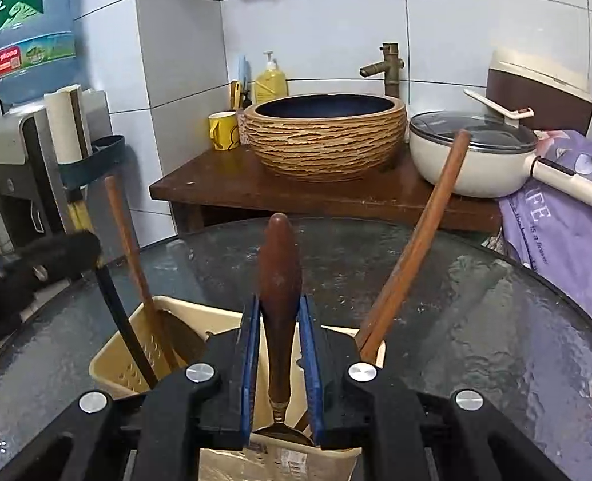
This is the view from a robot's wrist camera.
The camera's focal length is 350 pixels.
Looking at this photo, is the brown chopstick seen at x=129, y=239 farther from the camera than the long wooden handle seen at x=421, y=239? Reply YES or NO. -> YES.
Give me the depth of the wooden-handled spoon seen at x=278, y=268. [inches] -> 4.6in.
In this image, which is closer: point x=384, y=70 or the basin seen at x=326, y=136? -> The basin seen at x=326, y=136.
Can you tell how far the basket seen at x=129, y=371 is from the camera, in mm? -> 181mm.
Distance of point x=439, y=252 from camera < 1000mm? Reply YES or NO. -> YES.
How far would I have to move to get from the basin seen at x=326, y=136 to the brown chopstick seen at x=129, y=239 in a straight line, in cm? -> 52.7cm.
